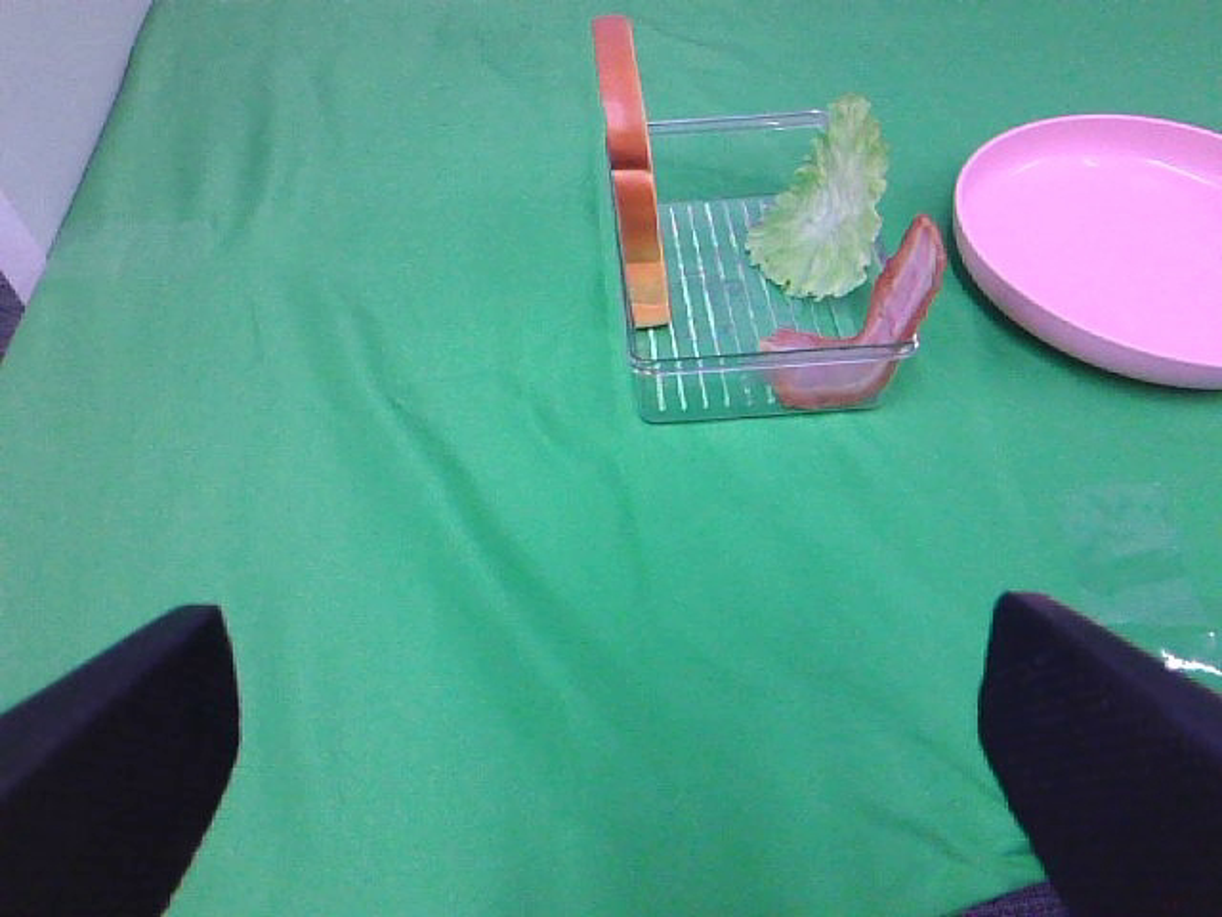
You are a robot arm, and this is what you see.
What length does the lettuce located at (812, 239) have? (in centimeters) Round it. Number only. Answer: 9
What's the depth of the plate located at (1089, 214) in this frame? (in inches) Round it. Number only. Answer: 22
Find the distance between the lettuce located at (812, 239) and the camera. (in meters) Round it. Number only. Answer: 0.52
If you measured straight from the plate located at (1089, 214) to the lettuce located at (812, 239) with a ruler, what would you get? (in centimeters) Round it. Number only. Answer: 17
